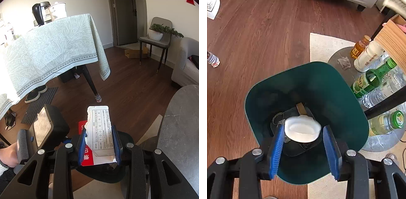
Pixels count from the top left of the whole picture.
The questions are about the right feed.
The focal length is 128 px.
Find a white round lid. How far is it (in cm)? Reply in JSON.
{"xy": [302, 129], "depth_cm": 12.4}
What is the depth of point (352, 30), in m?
0.811
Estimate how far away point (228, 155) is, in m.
0.413
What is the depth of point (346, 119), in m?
0.324
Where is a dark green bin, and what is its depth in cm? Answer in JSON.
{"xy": [263, 99], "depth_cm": 31.3}
